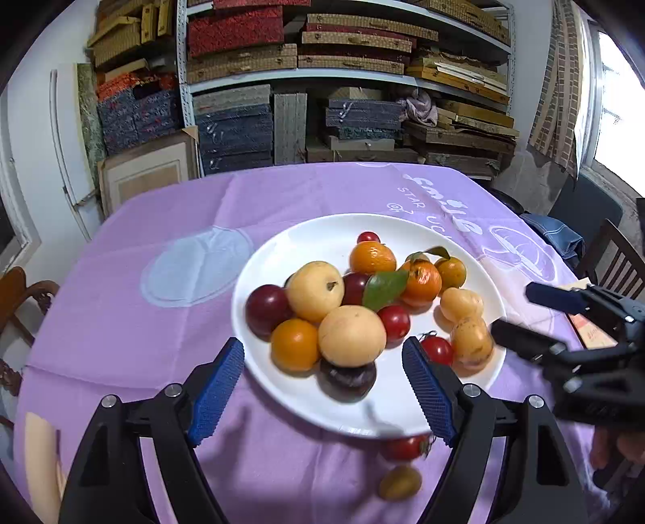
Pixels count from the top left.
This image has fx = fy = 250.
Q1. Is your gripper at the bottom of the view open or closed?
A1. It's open.

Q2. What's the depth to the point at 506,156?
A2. 1229 millimetres

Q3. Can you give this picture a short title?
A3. Plate of mixed fruit on a purple tablecloth

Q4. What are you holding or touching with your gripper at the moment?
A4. My gripper doesn't appear to be holding anything.

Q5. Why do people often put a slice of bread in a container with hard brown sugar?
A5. Moisture from the bread helps soften the sugar.

